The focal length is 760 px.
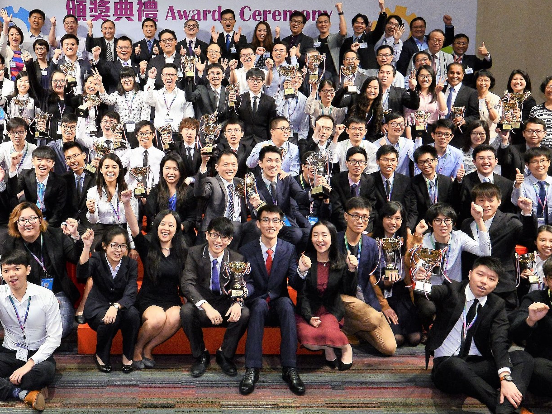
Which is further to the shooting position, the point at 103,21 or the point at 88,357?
the point at 103,21

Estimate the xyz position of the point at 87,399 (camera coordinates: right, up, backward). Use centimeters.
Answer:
(-98, -100, -393)

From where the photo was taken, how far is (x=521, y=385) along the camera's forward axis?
4.01 meters

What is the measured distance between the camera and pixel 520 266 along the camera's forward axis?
15.8 ft

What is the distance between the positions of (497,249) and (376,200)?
822 mm

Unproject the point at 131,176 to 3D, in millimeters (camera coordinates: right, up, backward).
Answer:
(-988, 205, -5120)

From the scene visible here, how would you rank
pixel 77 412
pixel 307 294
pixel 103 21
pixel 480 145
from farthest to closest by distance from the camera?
pixel 103 21
pixel 480 145
pixel 307 294
pixel 77 412

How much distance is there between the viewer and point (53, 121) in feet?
19.5

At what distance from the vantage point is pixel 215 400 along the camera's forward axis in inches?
159

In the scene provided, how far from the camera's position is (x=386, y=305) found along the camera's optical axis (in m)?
4.76

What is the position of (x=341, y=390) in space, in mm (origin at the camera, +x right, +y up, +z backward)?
(337, -977, -4239)

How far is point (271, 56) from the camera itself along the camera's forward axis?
22.3 ft

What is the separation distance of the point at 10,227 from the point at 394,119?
9.13 ft

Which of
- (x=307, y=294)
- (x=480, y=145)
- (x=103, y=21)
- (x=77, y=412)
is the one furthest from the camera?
(x=103, y=21)

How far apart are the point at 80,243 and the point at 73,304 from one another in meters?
0.38

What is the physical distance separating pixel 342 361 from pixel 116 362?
1.28 metres

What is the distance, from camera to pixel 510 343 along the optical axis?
4190 mm

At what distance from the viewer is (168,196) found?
4.90 metres

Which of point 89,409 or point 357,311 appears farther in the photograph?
point 357,311

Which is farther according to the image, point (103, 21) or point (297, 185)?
point (103, 21)

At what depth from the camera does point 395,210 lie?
15.7 ft

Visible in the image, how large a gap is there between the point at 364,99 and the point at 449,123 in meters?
0.66

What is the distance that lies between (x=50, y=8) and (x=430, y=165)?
4058 mm
